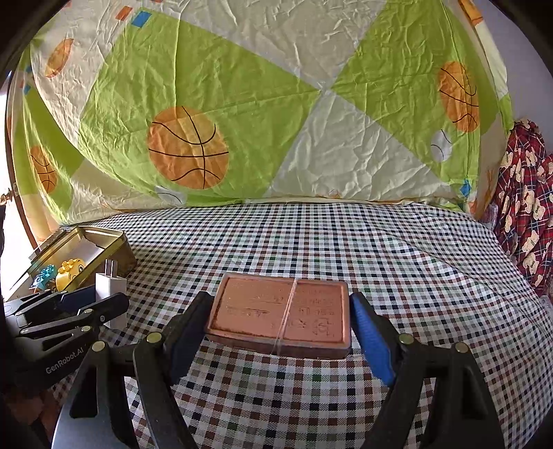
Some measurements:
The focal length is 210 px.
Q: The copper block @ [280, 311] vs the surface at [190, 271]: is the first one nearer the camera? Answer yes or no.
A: Yes
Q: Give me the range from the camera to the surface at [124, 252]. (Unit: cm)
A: The surface at [124, 252] sits about 23.6 centimetres away.
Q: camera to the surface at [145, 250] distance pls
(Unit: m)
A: The camera is 0.291 metres from the surface at [145, 250].
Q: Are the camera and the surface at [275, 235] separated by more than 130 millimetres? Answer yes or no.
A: Yes
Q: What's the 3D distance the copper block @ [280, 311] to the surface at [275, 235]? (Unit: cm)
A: ~21.3 centimetres
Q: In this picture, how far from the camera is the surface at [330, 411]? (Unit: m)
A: Roughly 0.109 metres.
